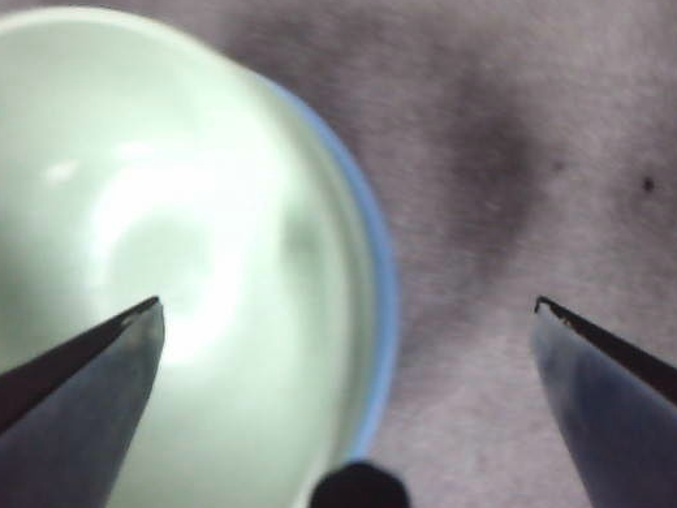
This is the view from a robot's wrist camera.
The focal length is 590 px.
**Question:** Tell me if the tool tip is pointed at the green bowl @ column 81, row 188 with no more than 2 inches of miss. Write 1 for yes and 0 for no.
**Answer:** 0

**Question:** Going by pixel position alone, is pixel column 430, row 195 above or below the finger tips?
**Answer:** above

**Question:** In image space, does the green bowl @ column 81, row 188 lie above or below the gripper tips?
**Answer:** above

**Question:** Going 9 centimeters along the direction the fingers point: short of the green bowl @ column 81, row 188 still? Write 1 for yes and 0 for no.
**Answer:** 0

